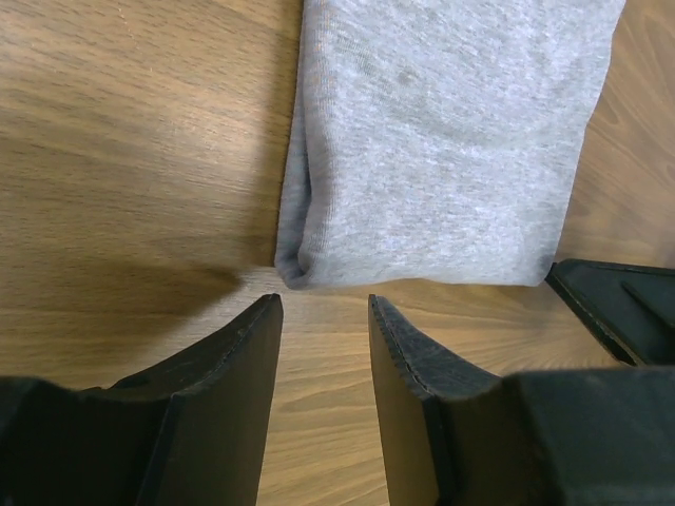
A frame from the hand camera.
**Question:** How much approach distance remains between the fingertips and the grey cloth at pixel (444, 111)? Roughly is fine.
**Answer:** 0.08 m or so.

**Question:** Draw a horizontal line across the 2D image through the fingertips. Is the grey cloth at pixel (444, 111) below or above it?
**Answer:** In the 2D image, the grey cloth at pixel (444, 111) is above the fingertips.

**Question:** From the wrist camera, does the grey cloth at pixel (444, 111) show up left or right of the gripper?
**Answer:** Going by the photo, right.

